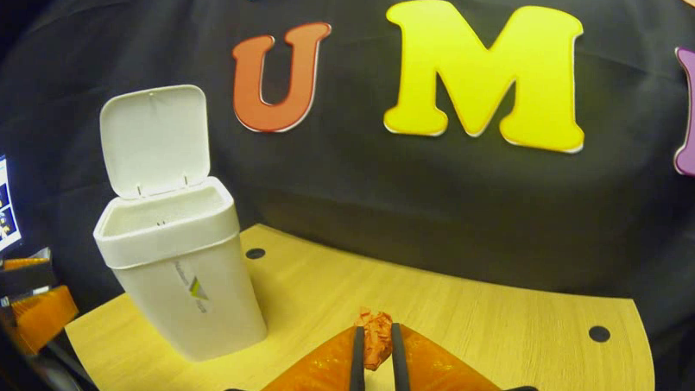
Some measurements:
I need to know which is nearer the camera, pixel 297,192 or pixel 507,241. Pixel 507,241 is the nearer one.
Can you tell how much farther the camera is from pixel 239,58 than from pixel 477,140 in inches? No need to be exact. About 8 in.
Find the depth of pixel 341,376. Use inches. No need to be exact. That's 3 in.
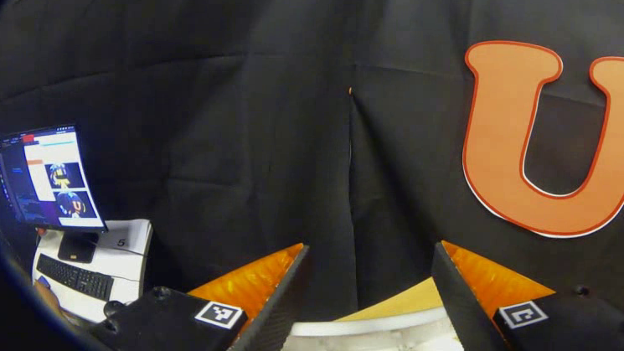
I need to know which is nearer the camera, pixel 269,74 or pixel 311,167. Pixel 269,74 is the nearer one.
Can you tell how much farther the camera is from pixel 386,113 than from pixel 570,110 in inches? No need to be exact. About 12 in.
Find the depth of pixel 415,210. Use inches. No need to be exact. That's 20 in.
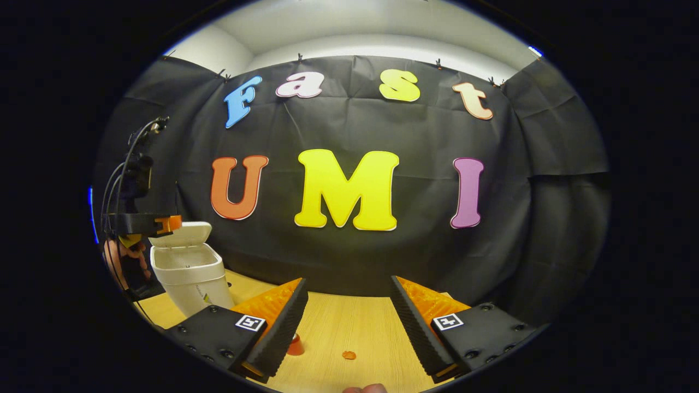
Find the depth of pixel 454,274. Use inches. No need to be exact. That's 24 in.
